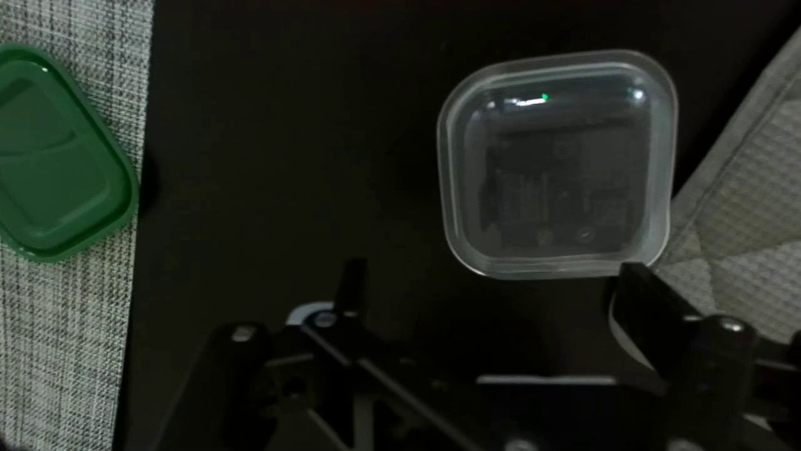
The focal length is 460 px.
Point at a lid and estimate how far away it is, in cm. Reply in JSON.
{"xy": [557, 126], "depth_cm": 18.6}
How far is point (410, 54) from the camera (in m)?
0.187
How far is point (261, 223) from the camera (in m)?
0.222
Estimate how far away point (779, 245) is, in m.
0.186
